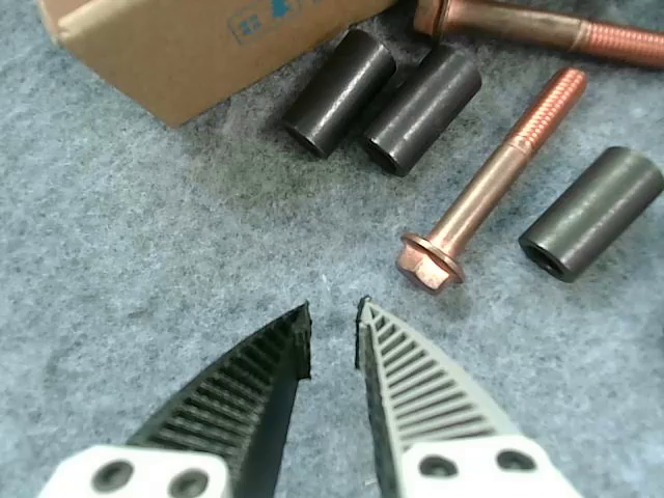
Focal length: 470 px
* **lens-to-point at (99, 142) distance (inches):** 6.1
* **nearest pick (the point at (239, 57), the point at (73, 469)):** point at (73, 469)
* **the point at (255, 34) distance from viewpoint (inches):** 5.0
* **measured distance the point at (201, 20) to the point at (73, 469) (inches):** 3.8
